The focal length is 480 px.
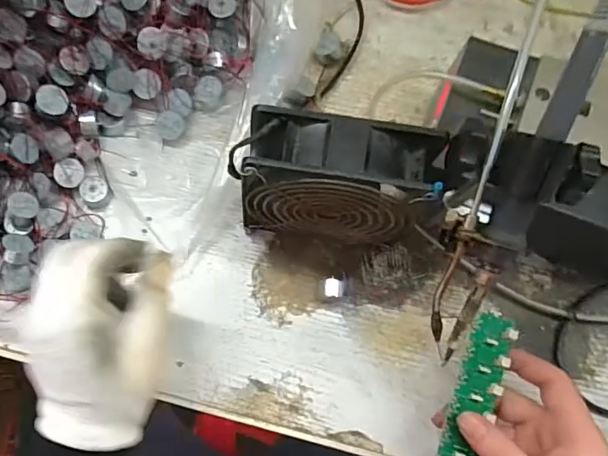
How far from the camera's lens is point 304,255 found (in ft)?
1.310

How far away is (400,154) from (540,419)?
195 millimetres

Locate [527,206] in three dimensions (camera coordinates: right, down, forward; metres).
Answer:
(0.114, -0.009, 0.277)

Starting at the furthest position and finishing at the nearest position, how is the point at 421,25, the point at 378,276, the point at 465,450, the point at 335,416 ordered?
the point at 421,25 > the point at 378,276 > the point at 335,416 > the point at 465,450

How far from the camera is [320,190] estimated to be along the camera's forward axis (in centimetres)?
31.4

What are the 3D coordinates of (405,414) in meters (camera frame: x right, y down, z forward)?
(0.074, 0.143, 0.364)

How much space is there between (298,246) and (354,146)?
0.125m

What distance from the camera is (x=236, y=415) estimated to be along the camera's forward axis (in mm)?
346

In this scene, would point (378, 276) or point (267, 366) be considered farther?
point (378, 276)

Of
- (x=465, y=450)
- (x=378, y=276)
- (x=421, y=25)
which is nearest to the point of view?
(x=465, y=450)

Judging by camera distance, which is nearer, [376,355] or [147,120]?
[376,355]

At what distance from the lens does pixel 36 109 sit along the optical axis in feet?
1.186

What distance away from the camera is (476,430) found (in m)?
0.314

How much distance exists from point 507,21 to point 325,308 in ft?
1.048

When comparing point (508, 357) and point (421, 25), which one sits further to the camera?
point (421, 25)

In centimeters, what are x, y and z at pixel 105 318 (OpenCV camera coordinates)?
(-11.5, 5.2, 25.9)

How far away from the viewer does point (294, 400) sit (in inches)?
14.01

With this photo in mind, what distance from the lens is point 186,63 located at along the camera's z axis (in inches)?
16.41

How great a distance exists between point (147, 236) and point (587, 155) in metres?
0.298

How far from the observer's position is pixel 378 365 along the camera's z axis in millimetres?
373

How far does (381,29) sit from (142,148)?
0.797ft

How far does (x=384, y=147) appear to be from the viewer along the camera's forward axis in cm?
30.9

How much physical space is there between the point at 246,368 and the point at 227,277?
7.4 centimetres
